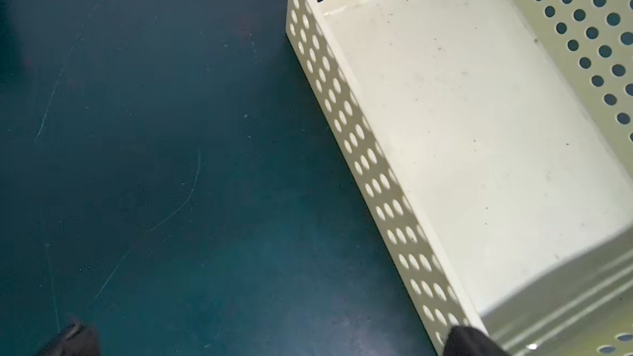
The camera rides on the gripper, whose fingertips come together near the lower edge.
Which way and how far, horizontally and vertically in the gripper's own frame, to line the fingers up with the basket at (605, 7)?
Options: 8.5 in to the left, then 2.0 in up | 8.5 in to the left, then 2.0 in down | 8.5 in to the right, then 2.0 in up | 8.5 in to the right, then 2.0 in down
8.5 in to the right, then 2.0 in up
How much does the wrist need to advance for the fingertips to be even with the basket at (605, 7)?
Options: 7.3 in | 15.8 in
7.3 in
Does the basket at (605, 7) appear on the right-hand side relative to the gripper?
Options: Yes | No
Yes
